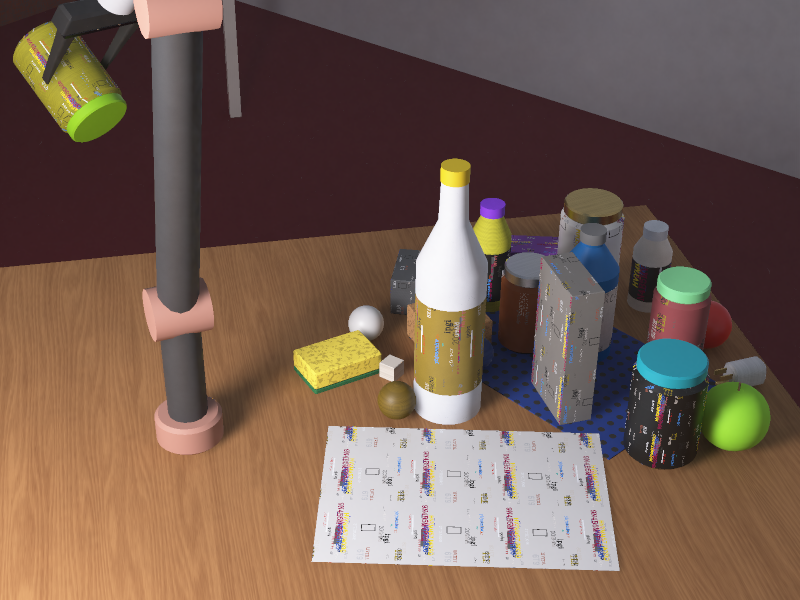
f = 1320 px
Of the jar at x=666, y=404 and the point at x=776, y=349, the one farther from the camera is the point at x=776, y=349.
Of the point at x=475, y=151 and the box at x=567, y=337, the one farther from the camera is the point at x=475, y=151.
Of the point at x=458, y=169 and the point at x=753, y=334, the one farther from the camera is the point at x=753, y=334.
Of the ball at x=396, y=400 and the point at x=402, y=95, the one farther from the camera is the point at x=402, y=95.
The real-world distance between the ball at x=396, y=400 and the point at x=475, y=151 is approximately 8.7 feet.
